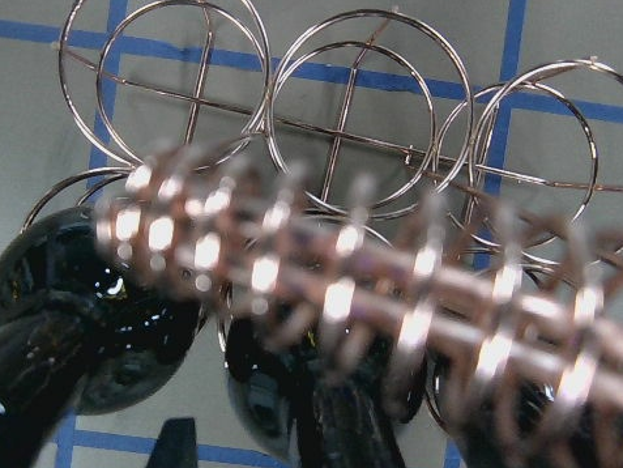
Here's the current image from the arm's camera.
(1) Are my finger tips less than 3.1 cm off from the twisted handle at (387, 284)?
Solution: no
